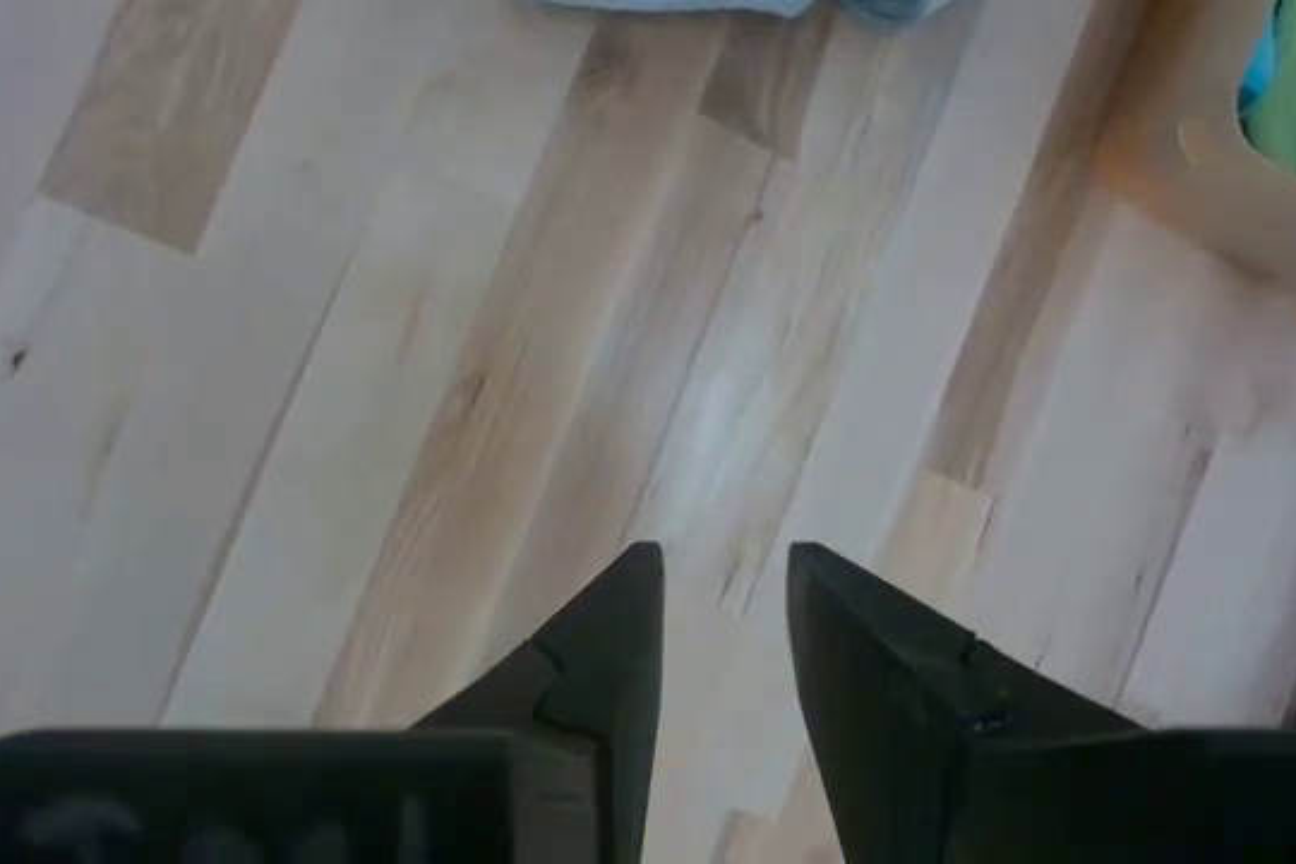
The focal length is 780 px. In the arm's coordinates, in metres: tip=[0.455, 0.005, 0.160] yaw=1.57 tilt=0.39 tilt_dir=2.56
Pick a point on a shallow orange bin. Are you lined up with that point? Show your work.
Shallow orange bin: at (1184, 164)
Where the gripper would land: (578, 470)
Gap right in the picture: about 0.209 m
Gap up in the picture: about 0.108 m
Picture right, in the arm's axes = (cos(yaw), sin(yaw)) = (cos(1.57), sin(1.57)) = (0.001, 1.000)
Picture up, in the arm's axes = (-sin(yaw), cos(yaw)) = (-1.000, 0.001)
Move = gap right * picture right + gap up * picture up = 0.209 * (0.001, 1.000) + 0.108 * (-1.000, 0.001) = (-0.108, 0.209) m
Target = tip + move = (0.455, 0.005) + (-0.108, 0.209) = (0.347, 0.214) m
Length of the move = sqrt((-0.108)^2 + 0.209^2) = 0.235 m
Lined up (within 0.02 m)? 0.235 >= 0.02, so no
